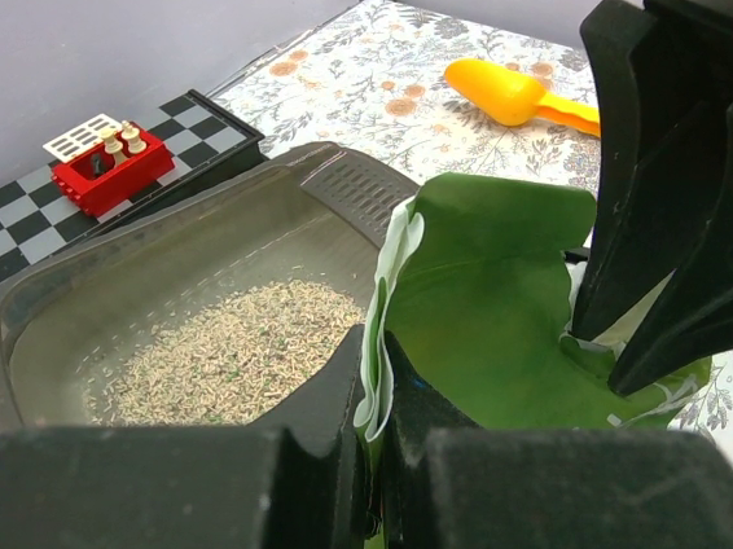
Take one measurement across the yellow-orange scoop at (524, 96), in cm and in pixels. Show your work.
Real span ~ 5.5 cm
Edge pixels: (514, 125), (532, 77)
Apparent span = sqrt((532 - 514)**2 + (125 - 77)**2) = 51 px
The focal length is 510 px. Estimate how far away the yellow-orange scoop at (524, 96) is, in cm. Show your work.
Distance = focal length * real span / apparent span = 510 * 5.5 / 51 = 55.0 cm
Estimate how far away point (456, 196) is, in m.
0.117
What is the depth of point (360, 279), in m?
0.472
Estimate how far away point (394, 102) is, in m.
0.656
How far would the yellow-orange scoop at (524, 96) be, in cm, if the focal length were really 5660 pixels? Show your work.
Distance = focal length * real span / apparent span = 5660 * 5.5 / 51 = 610.4 cm
